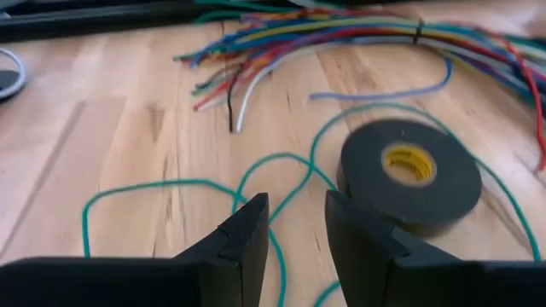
Operator: Relative to my fingertips, how far to the side is the small round black spool near (425,205)?
1) 68 millimetres right
2) 68 millimetres left
Robot: 1
Operator: How far ahead of the fingertips is the small round black spool near (425,205), measured along the gripper's pointing direction?
1) 11 millimetres
2) 18 millimetres
3) 6 millimetres
4) 29 millimetres
Robot: 4
Operator: In the tool frame, what's the up-or-down component of the offset to the small round black spool near (425,205) from the tool axis? [mm]
Robot: 17 millimetres down
